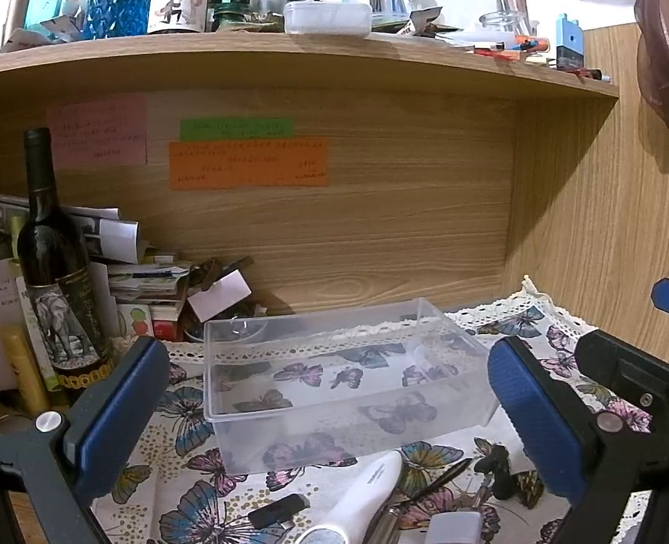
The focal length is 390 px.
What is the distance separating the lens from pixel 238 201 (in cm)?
48.4

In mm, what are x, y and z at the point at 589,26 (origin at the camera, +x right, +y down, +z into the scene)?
(345, -312, 348)

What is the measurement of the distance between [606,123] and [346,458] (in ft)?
1.597

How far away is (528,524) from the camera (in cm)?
22.2

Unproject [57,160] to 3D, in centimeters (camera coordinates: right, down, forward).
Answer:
(-36.2, -13.5, 39.2)

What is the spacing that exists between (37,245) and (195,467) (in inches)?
9.22

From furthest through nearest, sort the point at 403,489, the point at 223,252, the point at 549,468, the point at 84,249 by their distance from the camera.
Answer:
the point at 223,252 → the point at 84,249 → the point at 403,489 → the point at 549,468

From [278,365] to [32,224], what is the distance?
1.024ft

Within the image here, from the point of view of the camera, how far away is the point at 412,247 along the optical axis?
0.576 m

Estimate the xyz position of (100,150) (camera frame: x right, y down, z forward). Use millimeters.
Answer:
(-300, -147, 407)

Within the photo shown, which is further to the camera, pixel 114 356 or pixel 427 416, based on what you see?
pixel 114 356

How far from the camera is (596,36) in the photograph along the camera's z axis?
0.343 metres

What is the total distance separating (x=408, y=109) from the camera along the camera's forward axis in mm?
502

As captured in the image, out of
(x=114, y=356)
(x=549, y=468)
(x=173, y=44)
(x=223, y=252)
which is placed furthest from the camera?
(x=223, y=252)

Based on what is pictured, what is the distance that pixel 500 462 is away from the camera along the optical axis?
0.292 metres

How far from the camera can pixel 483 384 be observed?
1.069 feet

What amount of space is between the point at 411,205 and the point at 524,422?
0.491 m

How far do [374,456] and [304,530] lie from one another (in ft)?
0.327

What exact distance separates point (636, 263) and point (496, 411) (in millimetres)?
249

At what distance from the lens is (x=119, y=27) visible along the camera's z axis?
0.746 feet

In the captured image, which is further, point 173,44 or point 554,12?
point 554,12

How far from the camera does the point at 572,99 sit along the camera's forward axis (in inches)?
16.46
